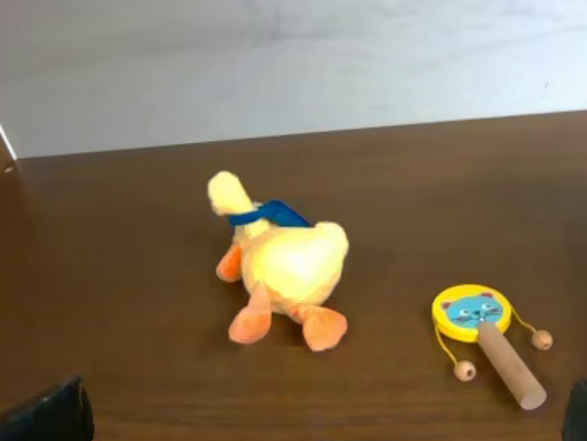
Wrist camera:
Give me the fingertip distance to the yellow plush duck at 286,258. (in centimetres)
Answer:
roughly 24.2 centimetres
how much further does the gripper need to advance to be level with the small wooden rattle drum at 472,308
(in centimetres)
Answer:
roughly 20.2 centimetres
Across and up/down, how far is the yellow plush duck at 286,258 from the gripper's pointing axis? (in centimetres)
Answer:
3.0 centimetres left, then 9.3 centimetres down
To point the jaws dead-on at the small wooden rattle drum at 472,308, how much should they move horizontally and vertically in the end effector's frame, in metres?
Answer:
0.092 metres right, then 0.119 metres down
